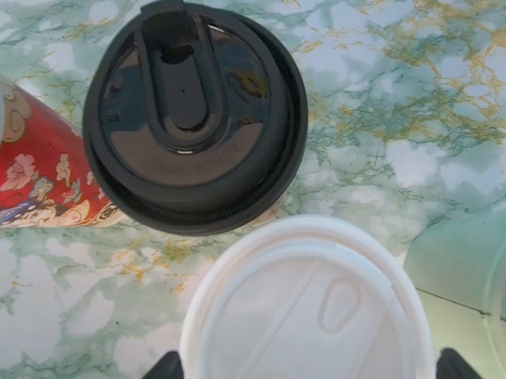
How wide is the black-lidded cup at column 196, row 109 where the fingers would close on it (meters)? Leave out the unit.
0.082
